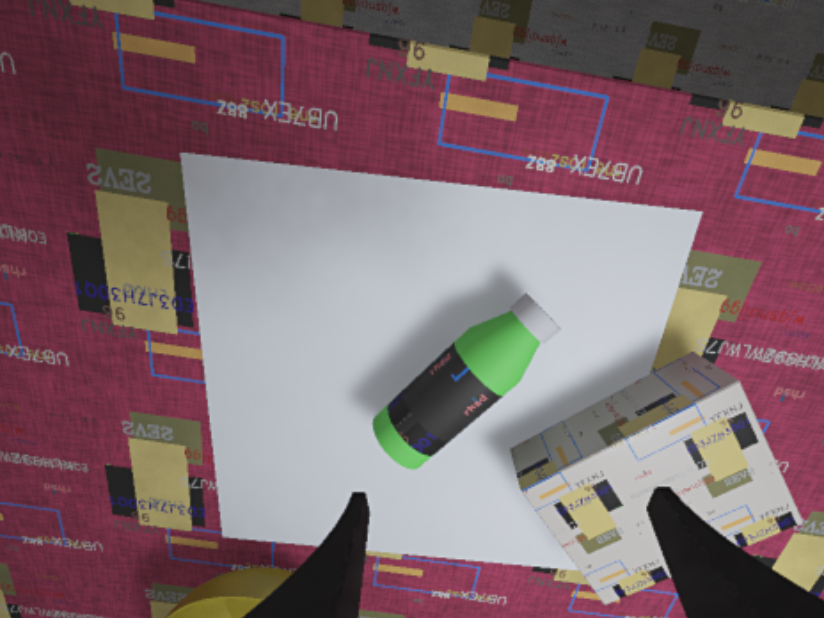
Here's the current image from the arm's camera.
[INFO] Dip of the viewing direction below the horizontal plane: 74 degrees
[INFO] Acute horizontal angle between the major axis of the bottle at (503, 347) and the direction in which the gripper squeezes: 44 degrees
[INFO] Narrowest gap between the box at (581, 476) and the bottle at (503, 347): 4.9 cm
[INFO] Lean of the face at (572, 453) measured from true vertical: 1 degree
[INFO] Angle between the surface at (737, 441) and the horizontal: 0 degrees
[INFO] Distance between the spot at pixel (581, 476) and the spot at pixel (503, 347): 10.0 cm
